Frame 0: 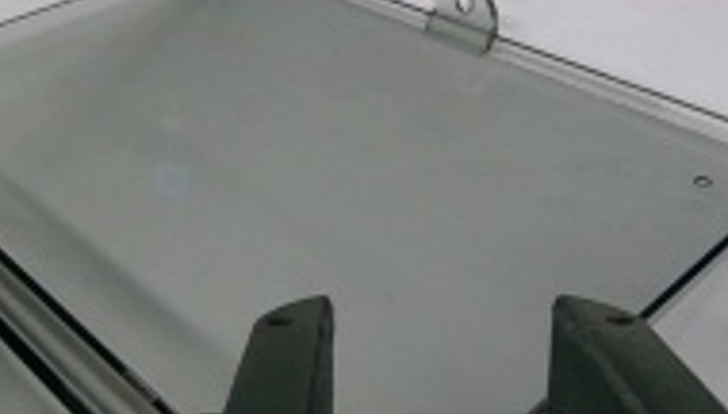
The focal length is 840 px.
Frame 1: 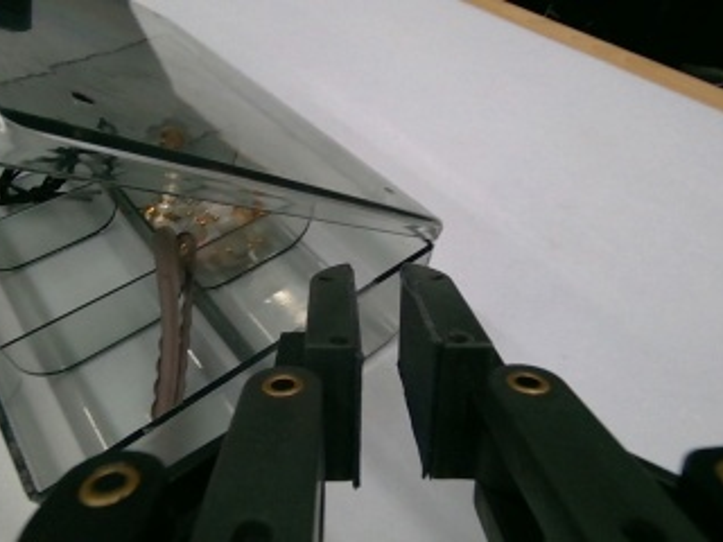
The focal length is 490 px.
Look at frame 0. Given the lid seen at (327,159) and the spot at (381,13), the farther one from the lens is the spot at (381,13).
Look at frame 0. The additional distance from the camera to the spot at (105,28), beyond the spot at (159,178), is 0.05 metres.
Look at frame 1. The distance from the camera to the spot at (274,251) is 0.20 metres.
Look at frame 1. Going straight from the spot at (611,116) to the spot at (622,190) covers 0.07 metres.
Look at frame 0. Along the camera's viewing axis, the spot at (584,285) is 0.16 metres out.
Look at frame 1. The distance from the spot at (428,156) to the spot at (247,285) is 0.12 metres.
